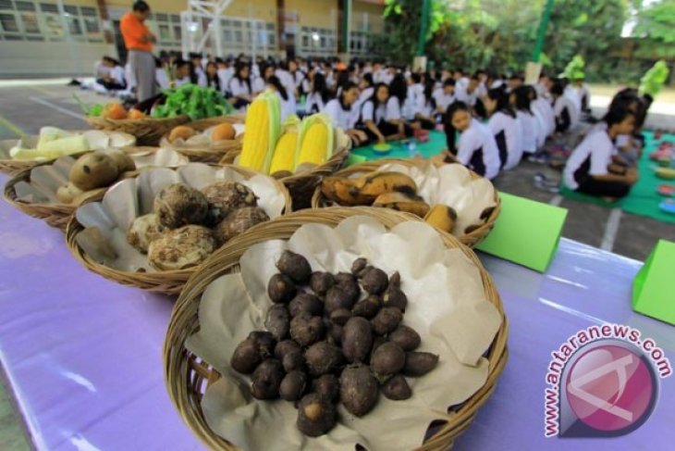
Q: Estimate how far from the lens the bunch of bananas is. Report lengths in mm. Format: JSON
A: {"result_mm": 571}
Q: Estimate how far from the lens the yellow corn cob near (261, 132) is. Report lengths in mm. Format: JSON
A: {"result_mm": 751}
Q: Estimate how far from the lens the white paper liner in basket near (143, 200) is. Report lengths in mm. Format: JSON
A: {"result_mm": 596}
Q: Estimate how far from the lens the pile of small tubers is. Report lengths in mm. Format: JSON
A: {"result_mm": 409}
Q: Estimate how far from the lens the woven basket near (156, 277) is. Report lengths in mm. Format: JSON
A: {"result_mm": 443}
